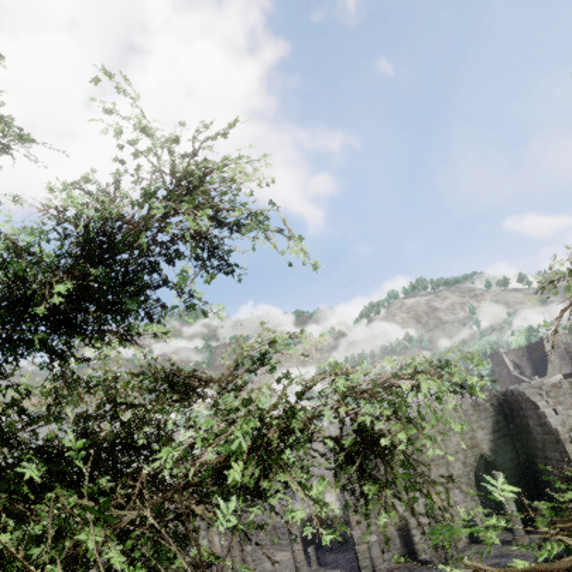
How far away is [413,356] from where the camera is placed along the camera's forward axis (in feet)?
12.6

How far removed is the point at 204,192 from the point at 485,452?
25182 millimetres

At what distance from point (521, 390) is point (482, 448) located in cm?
427

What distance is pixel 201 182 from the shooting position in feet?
14.6

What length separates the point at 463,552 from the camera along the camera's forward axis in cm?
2165

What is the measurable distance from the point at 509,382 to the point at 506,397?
77.7ft

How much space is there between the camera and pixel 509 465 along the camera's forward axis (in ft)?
78.1

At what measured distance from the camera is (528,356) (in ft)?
161

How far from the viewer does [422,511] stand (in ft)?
76.8

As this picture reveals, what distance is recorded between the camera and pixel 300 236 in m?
5.18

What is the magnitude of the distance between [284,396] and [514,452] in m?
25.3

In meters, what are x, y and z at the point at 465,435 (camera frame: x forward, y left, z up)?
(24.55, -10.28, -8.58)

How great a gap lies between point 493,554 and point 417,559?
4316 millimetres

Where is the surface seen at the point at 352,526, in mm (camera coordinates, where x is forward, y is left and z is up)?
(23205, -3561, -12686)

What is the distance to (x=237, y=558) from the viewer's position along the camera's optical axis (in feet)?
78.8

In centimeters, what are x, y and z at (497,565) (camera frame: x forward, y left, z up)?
(616, -309, -409)

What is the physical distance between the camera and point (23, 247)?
12.1 feet
